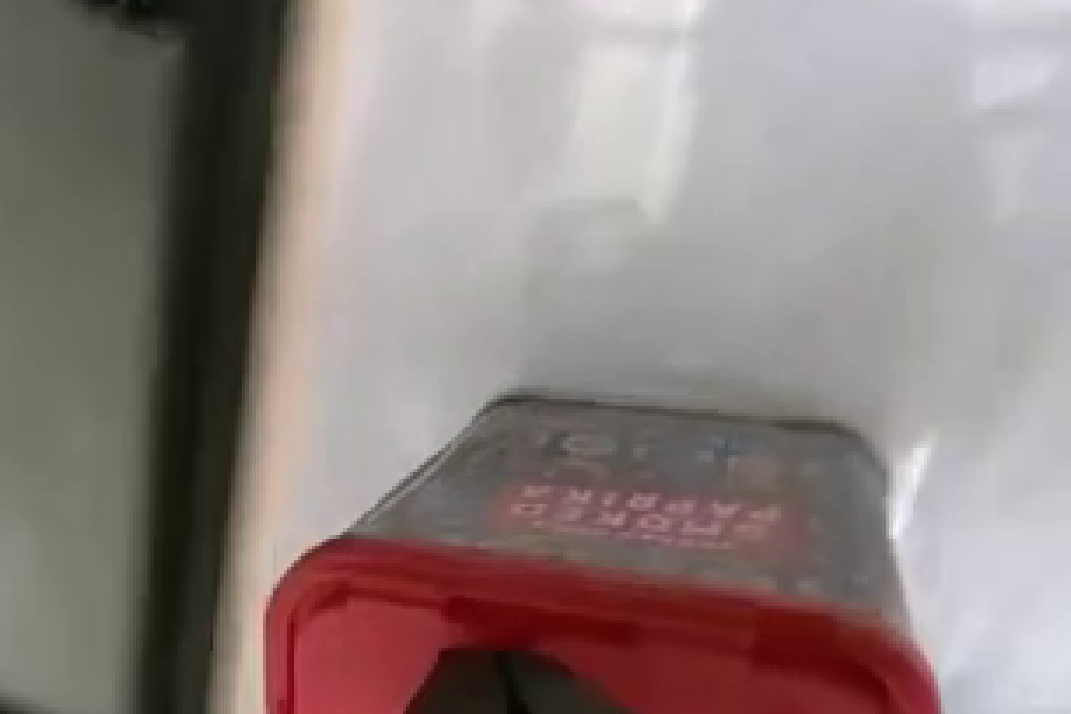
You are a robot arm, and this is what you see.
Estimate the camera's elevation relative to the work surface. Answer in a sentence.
The camera is 17.3 cm above the work surface.
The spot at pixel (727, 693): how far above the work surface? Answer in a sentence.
Measured up from the work surface, the spot at pixel (727, 693) is at 7.9 cm.
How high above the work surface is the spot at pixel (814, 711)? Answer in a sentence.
Relative to the work surface, the height of the spot at pixel (814, 711) is 7.9 cm.
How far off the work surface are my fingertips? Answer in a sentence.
The fingertips are 7.8 cm off the work surface.
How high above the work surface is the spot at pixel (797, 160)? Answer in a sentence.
The spot at pixel (797, 160) is 0.0 cm above the work surface.
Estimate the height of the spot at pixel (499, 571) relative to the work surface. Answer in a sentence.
Relative to the work surface, the height of the spot at pixel (499, 571) is 7.7 cm.
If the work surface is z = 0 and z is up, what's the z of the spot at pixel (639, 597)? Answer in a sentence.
Relative to the work surface, the height of the spot at pixel (639, 597) is 7.8 cm.
